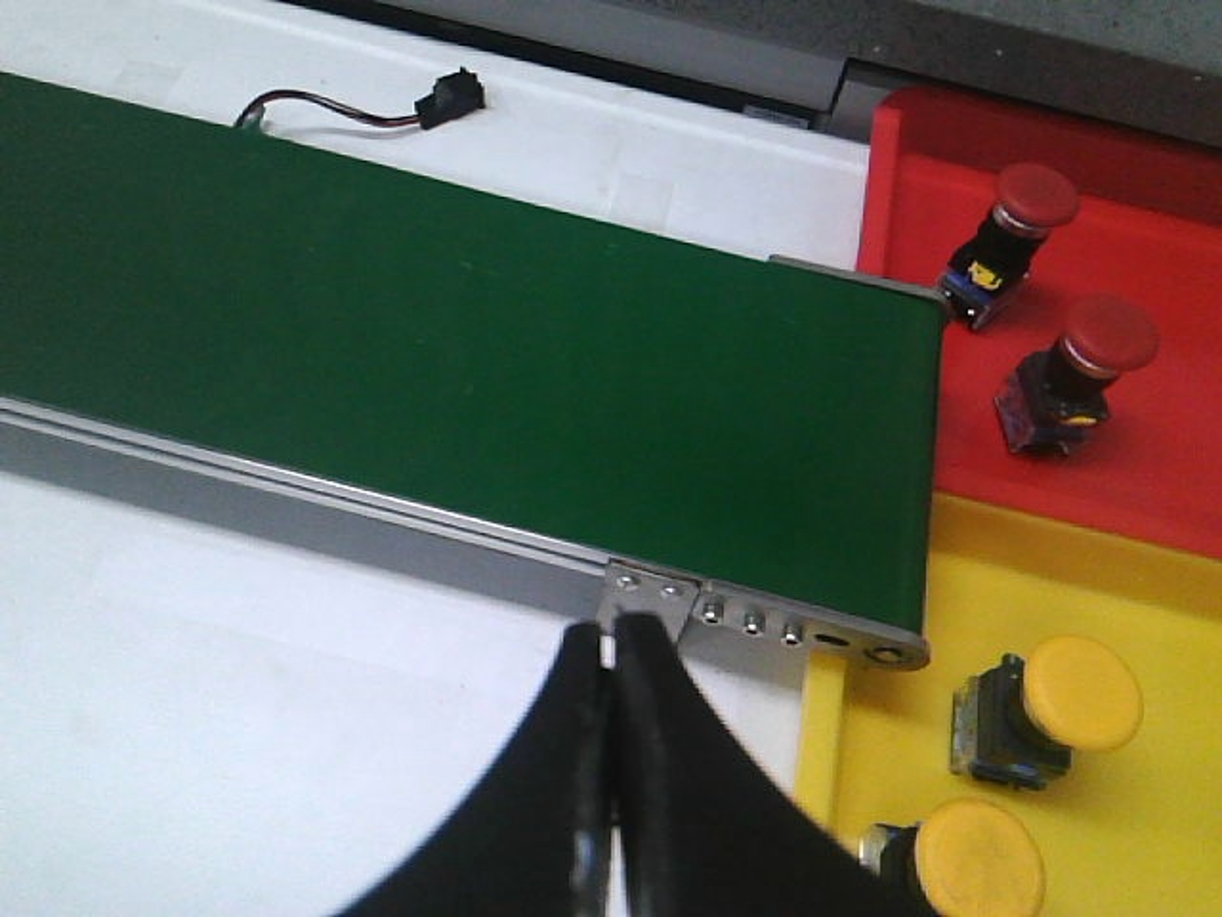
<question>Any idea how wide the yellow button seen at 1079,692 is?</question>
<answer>around 3.7 cm</answer>
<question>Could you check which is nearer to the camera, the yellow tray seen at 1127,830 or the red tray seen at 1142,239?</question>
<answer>the yellow tray</answer>
